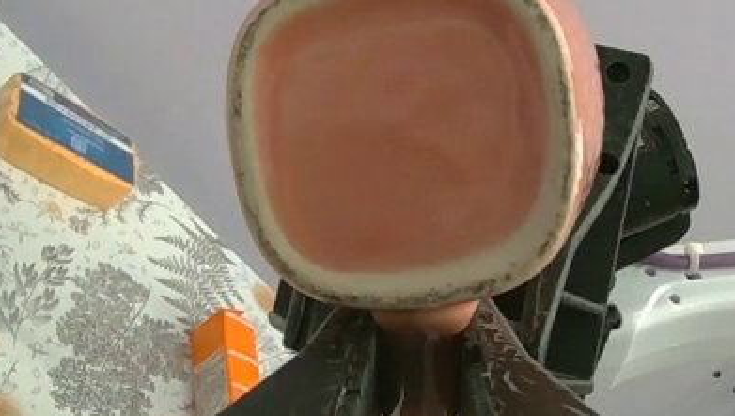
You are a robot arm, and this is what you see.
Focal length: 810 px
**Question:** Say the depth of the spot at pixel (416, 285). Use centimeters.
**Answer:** That's 10.2cm.

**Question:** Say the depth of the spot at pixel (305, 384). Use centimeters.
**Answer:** That's 9.7cm.

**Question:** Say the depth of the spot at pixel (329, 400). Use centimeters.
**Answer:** That's 9.4cm.

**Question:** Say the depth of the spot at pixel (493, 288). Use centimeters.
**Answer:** That's 10.1cm.

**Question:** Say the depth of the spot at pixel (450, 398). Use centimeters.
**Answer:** That's 12.1cm.

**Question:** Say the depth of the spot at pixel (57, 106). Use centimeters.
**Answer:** That's 62.7cm.

